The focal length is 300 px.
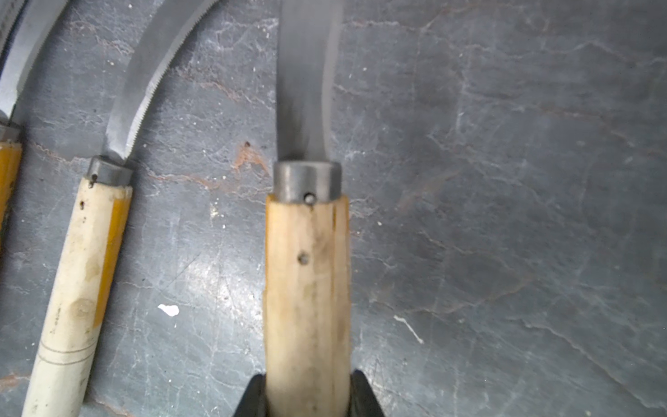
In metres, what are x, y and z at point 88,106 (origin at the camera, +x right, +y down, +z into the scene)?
(-0.124, -0.048, 0.144)

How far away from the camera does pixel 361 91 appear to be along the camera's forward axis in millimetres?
128

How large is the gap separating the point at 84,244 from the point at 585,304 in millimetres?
210

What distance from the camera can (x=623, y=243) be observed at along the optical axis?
0.122 m

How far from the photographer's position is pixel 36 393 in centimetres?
13.1

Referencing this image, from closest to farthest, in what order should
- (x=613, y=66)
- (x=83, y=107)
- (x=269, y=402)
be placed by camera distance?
(x=269, y=402) → (x=613, y=66) → (x=83, y=107)

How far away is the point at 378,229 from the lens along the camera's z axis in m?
0.131

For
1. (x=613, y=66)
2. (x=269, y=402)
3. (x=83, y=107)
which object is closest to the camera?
(x=269, y=402)

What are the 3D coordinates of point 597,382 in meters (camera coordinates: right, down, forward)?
(0.102, 0.063, 0.126)

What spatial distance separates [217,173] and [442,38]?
0.108 m

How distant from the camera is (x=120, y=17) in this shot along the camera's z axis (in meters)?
0.138

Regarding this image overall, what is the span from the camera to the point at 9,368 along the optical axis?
0.162 metres

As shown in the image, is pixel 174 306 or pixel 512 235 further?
pixel 174 306

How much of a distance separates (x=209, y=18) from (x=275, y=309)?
4.98 inches

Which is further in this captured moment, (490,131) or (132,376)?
(132,376)

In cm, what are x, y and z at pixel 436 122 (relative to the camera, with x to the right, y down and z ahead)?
(4.0, -3.2, 12.6)

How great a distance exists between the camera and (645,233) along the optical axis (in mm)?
121

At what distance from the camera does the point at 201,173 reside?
0.455 ft

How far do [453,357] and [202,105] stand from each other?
151 millimetres

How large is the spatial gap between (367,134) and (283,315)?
0.273ft

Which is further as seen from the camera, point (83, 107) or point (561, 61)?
point (83, 107)

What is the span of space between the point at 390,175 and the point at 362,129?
21 mm

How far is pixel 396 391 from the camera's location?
0.444ft
